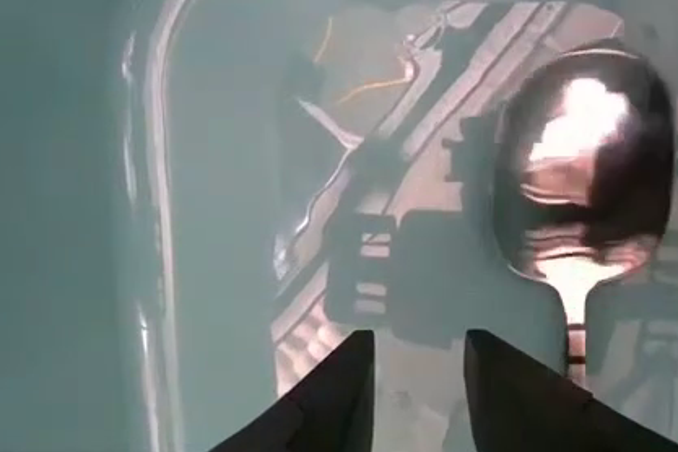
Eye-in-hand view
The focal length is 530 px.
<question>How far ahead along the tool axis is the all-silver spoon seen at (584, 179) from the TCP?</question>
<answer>14mm</answer>
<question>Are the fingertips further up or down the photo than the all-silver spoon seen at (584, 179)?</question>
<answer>down</answer>
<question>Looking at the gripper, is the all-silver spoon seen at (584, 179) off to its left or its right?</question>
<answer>right</answer>
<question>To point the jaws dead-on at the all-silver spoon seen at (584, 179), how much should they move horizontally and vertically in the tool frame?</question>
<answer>36mm to the right and 33mm up</answer>
